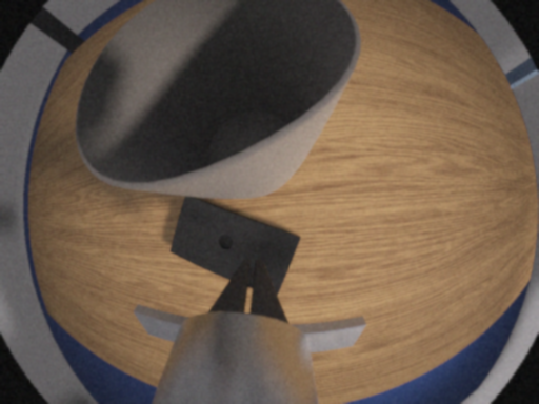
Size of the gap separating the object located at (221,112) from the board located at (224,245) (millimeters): 14
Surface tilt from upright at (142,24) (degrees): 0
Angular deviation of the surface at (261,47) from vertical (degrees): 2
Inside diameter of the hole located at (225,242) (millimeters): 14
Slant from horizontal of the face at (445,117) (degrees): 0
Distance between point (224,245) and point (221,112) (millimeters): 122
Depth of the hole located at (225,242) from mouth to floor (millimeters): 7
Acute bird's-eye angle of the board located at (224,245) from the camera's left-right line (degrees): 20
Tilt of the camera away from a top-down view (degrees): 4
